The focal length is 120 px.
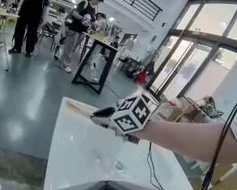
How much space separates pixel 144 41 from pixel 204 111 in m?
4.811

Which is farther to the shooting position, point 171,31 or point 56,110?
point 171,31

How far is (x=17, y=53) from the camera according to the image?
5.793 feet

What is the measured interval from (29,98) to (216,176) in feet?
9.640

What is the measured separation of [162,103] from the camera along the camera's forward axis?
2193mm

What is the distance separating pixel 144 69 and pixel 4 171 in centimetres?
481.3

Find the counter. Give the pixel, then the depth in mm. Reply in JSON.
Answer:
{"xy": [77, 152], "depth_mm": 304}

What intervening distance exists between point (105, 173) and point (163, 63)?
4761mm

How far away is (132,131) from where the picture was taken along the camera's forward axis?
0.330 m

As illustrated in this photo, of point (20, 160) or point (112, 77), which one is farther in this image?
point (112, 77)

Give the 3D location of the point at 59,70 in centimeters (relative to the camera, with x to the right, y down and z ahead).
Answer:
(-98.2, -44.1, 196.5)

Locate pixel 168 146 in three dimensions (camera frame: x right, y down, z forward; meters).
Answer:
(0.137, 0.133, 0.296)

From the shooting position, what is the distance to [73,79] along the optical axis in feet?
5.843

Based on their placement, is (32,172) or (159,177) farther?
(32,172)

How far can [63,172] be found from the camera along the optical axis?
0.229 metres

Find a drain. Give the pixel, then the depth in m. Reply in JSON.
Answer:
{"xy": [118, 166], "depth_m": 0.348}

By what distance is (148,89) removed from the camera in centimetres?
469.2

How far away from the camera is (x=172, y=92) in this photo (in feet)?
12.336

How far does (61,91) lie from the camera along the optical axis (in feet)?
4.816
